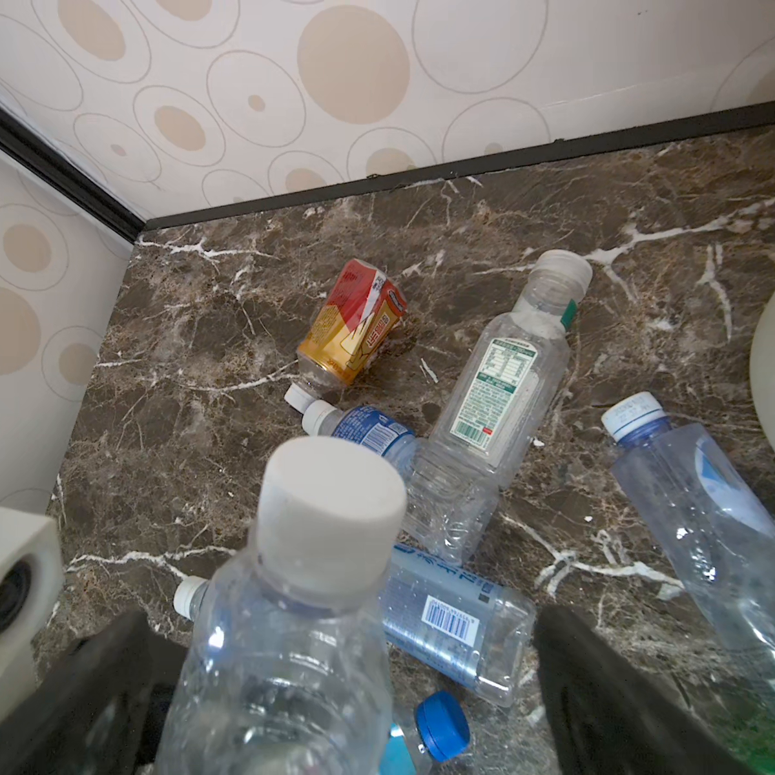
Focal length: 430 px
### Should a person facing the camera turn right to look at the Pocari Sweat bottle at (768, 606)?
no

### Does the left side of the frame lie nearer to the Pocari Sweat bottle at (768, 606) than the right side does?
no

